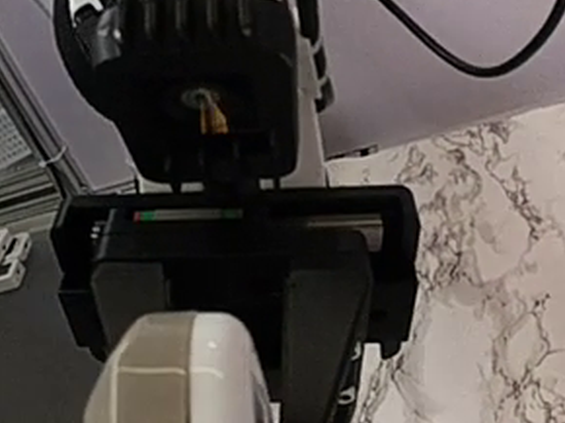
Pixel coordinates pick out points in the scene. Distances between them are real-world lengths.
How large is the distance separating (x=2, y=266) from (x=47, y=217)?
0.114m

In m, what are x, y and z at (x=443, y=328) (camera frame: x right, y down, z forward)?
(0.123, 0.089, 0.500)

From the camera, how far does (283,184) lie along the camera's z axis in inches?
7.93

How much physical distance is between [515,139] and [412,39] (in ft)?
0.510

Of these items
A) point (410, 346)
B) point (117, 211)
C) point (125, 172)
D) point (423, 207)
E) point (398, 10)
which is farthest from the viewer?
point (125, 172)

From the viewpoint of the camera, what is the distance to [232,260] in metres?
0.165

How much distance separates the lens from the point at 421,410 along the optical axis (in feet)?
1.482

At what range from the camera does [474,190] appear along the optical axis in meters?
0.606

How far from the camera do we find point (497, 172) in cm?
61.0

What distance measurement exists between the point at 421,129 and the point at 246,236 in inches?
24.42

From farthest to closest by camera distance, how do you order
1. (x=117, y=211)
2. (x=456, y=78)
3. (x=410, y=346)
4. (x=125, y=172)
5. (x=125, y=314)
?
1. (x=125, y=172)
2. (x=456, y=78)
3. (x=410, y=346)
4. (x=117, y=211)
5. (x=125, y=314)

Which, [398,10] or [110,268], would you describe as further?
[398,10]

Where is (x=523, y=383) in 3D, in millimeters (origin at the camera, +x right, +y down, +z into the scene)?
(167, 119, 437)

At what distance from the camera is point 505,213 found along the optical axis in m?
0.568

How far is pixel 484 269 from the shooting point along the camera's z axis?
1.736 feet

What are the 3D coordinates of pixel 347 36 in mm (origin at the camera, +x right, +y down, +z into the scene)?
(71, -185, 696)

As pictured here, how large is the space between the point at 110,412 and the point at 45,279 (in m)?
0.731

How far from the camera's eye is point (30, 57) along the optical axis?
74.1cm

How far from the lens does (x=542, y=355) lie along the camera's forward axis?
0.446 meters

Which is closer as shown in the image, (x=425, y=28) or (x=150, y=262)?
(x=150, y=262)

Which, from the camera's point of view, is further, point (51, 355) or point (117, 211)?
point (51, 355)

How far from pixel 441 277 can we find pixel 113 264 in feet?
1.370
